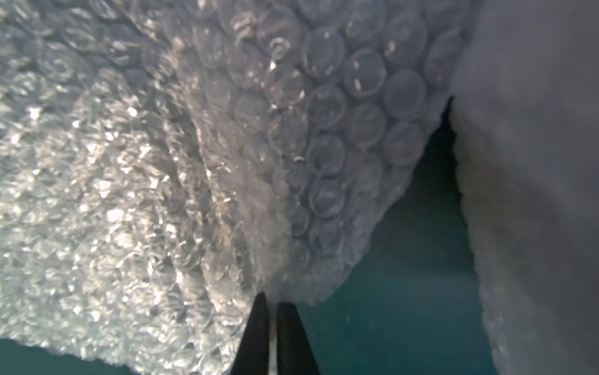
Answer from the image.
1. Is distance camera to the wrap at column 91, row 142 smaller than 10 cm? Answer yes or no.
Yes.
2. How far away from the viewer does point column 136, row 226 sit?
8.7 cm.
3. In terms of distance to the camera, which is greater: point column 86, row 137 or point column 250, row 273?
Point column 250, row 273.
4. dist the wrap at column 91, row 142 to point column 86, row 137?
0.2 cm.
5. Estimate the depth separation of point column 344, row 371 relative to point column 156, row 208.
4.6 cm.
